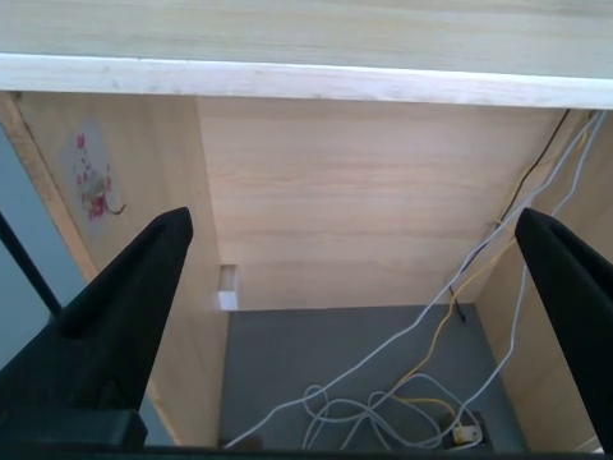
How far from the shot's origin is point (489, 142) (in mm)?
807

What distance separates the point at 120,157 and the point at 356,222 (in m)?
0.613

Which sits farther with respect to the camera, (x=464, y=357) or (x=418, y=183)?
(x=464, y=357)

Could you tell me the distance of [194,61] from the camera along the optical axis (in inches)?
9.10

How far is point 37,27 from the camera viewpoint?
248 millimetres

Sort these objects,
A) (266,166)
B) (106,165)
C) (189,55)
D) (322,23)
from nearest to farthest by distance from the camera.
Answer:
1. (189,55)
2. (322,23)
3. (106,165)
4. (266,166)

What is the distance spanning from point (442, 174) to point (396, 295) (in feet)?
1.357

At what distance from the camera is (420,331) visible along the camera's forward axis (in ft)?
3.676

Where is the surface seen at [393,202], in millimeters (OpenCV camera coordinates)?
(183, -56, 900)

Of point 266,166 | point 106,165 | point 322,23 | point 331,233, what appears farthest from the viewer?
point 331,233

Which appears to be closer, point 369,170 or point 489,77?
point 489,77

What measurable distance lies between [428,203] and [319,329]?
43.8 centimetres

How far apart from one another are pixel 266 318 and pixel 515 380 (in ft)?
2.097

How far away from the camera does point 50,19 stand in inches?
10.08

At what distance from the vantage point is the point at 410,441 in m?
0.972

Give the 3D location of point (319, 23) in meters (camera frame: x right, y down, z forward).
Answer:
(0.008, -0.133, 0.276)

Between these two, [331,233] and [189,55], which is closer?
[189,55]

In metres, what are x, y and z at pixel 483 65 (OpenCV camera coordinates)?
(0.103, -0.096, 0.247)

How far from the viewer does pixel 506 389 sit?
1.045 metres

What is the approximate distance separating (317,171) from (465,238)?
0.420 meters

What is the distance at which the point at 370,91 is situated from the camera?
0.248 meters

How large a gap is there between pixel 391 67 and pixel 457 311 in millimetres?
1046

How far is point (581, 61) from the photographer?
260 millimetres
